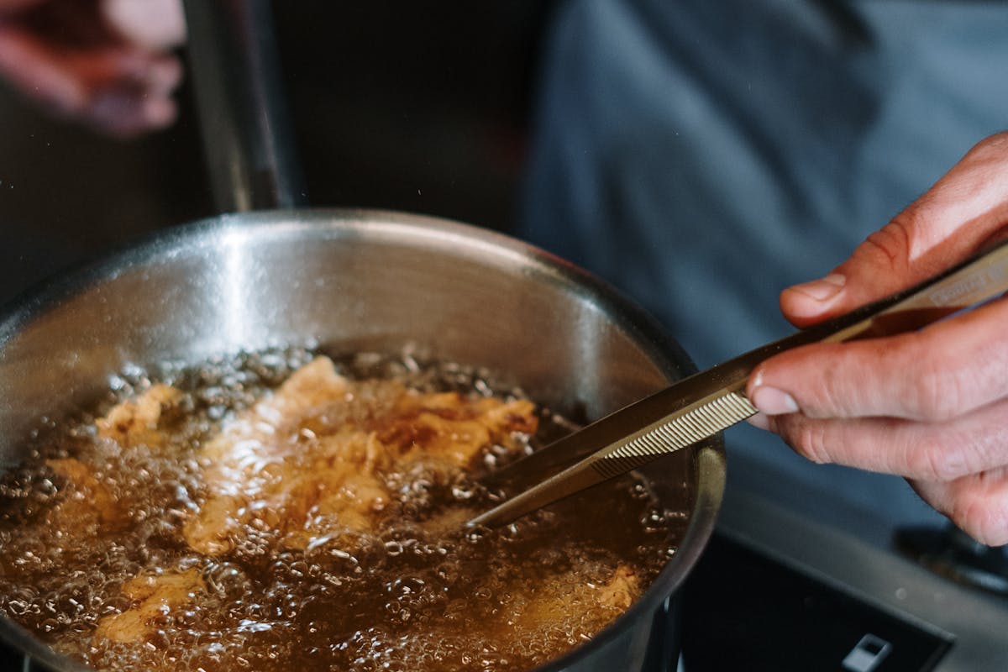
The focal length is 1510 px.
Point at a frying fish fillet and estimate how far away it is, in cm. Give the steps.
Location: (334, 454)
Opposite edges: (186, 523), (528, 402)
Span in the image = √((528 - 186)² + (523 - 402)²) = 363 px
Real span ≈ 10.0 cm
Depth = focal length · real span / span in the image = 1510 · 10.0 / 363 = 41.6 cm
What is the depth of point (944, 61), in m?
0.522
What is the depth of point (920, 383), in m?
0.322
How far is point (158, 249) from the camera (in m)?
0.426
